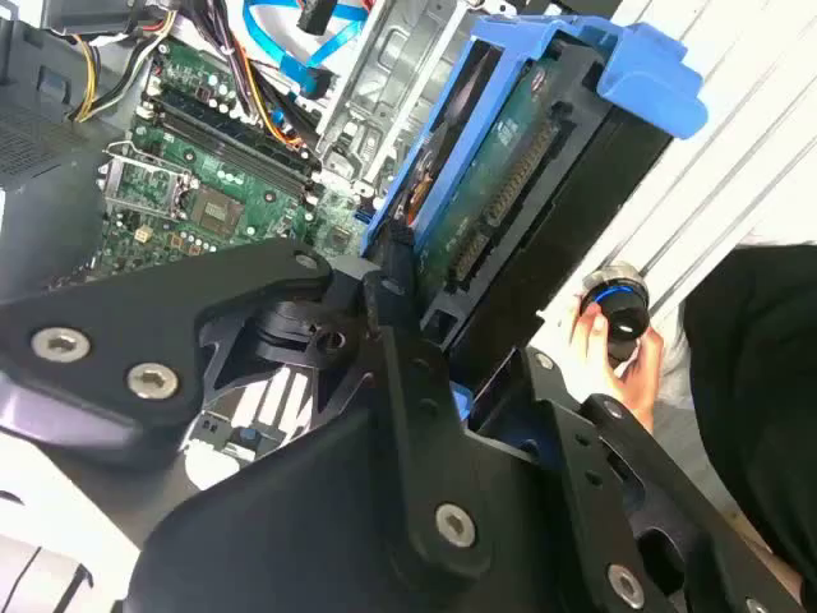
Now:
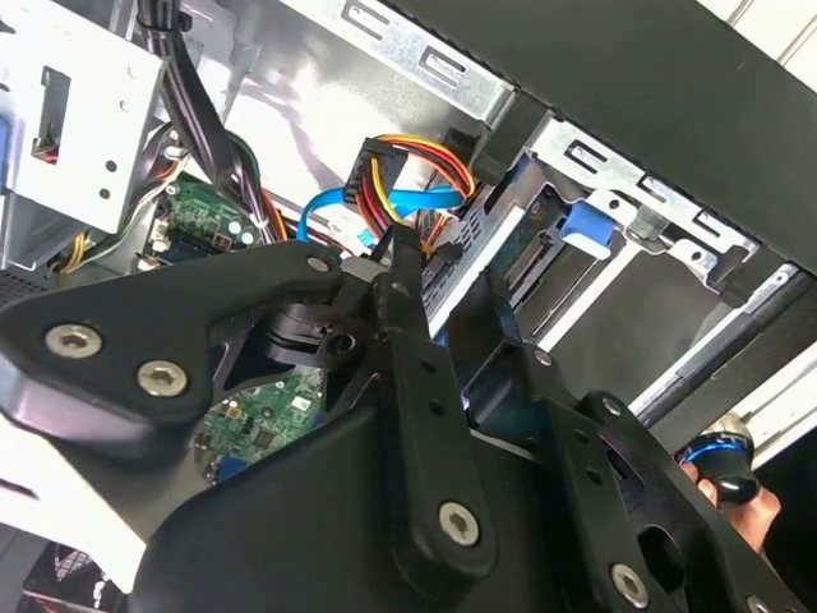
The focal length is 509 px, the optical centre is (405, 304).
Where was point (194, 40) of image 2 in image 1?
out of view
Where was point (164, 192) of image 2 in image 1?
[157, 48]
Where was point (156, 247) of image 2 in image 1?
[150, 91]
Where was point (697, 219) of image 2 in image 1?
out of view
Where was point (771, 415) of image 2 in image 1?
[663, 270]
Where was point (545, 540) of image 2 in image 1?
on the gripper
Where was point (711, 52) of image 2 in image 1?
out of view
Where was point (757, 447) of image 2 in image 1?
[655, 303]
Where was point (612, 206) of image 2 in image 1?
out of view
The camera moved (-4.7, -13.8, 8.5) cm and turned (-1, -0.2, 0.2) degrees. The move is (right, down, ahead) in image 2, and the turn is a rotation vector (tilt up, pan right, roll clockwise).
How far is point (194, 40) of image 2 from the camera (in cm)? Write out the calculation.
In image 1: out of view, so can't triangulate
Depth ≈ 22.6 cm
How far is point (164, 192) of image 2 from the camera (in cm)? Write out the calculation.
In image 1: (157, 48)
Lens distortion: small
Without the rotation = (157, 48) rotated by (1, 0.2, -0.2) degrees = (156, 38)
Shift in y = 38 - 192 = -154 px
Pixels from centre = 38 - 304 = -266 px
Depth = (focal length × move down - pixels from centre × move ahead) / shift = (509 × (-13.8) - (-266) × 8.5) / (-154) = (-7024.2 - (-2261)) / (-154) = -4763.2 / (-154) = 30.9 cm
